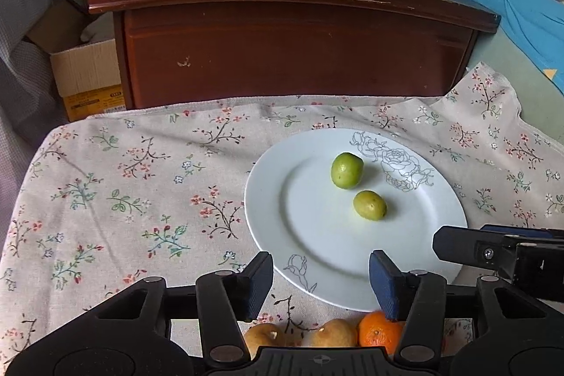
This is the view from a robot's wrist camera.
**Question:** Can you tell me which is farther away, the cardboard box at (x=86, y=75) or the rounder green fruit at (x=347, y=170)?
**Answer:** the cardboard box

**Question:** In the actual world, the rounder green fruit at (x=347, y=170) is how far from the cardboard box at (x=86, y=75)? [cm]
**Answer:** 40cm

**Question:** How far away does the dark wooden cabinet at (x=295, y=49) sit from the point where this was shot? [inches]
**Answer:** 13in

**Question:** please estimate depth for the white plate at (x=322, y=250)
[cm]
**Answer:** 25cm

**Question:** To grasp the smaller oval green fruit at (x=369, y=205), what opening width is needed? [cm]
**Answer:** 3cm

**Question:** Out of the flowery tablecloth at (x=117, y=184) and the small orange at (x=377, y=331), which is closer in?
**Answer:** the small orange

